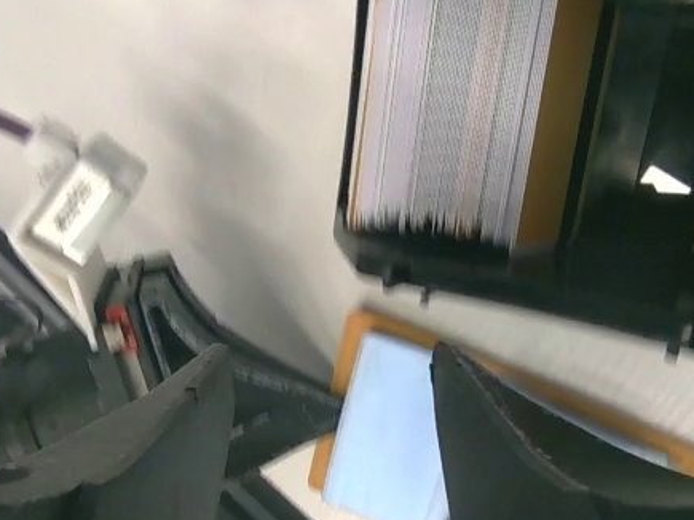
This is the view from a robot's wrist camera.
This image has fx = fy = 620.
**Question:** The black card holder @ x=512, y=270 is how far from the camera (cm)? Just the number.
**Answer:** 20

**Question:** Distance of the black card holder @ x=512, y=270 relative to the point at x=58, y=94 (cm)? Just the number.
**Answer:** 32

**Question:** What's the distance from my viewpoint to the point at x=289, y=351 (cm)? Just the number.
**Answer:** 33

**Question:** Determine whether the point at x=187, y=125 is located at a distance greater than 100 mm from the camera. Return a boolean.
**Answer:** True

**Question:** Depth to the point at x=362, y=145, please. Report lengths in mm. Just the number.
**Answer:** 228

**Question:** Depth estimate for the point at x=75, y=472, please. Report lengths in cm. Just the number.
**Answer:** 7

